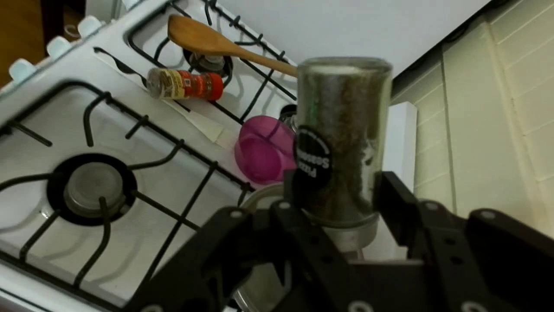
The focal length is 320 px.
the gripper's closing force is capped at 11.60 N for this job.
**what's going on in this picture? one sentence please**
a black gripper is holding a clear jar with a dark label over a white gas stove that has a few kitchen items lying on it.

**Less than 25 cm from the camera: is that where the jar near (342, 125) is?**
Yes

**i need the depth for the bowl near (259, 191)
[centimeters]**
About 38.2 cm

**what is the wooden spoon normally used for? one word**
stirring

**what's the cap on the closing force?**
11.60 N

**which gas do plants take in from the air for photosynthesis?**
carbon dioxide

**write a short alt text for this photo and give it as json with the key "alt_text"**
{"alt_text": "a robot gripper holding a jar above a white stove with kitchen items on it"}

